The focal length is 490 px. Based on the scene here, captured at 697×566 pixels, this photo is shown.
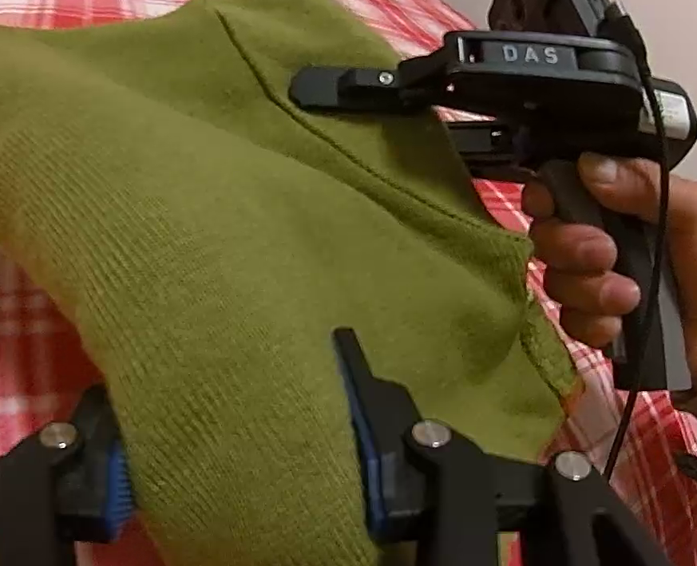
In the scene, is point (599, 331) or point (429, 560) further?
point (599, 331)

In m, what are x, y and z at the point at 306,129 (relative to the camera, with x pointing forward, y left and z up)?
(0.163, 0.014, 0.053)

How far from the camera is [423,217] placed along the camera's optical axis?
165mm

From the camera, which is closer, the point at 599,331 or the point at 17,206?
the point at 17,206

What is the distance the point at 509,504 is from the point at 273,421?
0.045m

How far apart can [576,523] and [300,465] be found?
4.9cm

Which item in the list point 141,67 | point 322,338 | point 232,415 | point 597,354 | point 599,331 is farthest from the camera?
point 597,354

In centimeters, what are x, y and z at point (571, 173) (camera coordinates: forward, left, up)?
(17.1, -8.7, 3.8)

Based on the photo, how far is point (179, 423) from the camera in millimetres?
81

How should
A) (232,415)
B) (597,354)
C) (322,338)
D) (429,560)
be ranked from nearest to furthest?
(429,560)
(232,415)
(322,338)
(597,354)

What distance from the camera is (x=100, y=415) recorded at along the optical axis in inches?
3.28

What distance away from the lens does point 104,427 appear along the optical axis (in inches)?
3.19

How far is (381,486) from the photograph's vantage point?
3.06 inches

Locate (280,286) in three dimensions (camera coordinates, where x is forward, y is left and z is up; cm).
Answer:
(10.0, 1.4, -0.1)

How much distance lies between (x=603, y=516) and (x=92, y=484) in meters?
0.085

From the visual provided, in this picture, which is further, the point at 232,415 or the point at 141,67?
the point at 141,67

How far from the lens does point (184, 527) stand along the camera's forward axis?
0.257ft

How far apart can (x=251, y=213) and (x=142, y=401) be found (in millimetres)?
47

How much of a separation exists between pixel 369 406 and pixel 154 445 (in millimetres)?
40

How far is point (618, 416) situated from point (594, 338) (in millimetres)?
143

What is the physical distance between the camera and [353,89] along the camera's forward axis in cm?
15.8

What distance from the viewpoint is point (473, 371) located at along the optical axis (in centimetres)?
17.8

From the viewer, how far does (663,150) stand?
14.4 cm
